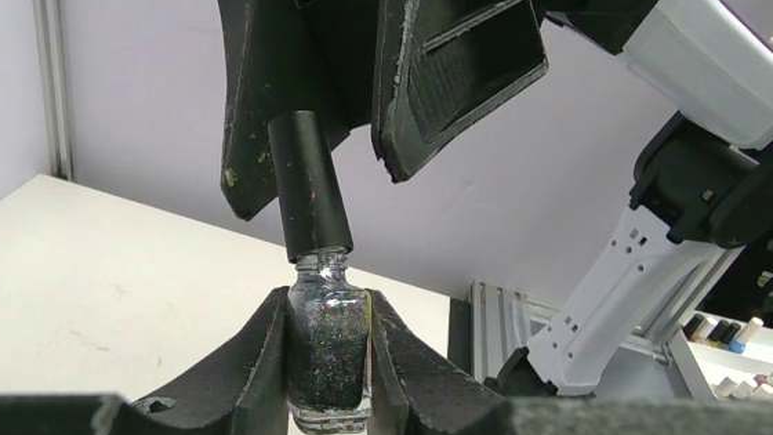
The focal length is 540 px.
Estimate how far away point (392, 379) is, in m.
0.088
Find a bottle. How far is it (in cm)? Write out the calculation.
Pixel: (329, 312)
Edges: (328, 249), (328, 434)
Size in pixels = 434 - 249 = 185 px
True size: about 4.2 cm
Distance = focal length * true size / size in pixels = 540 * 4.2 / 185 = 12.3 cm
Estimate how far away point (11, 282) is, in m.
0.687
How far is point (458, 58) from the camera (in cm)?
15.4
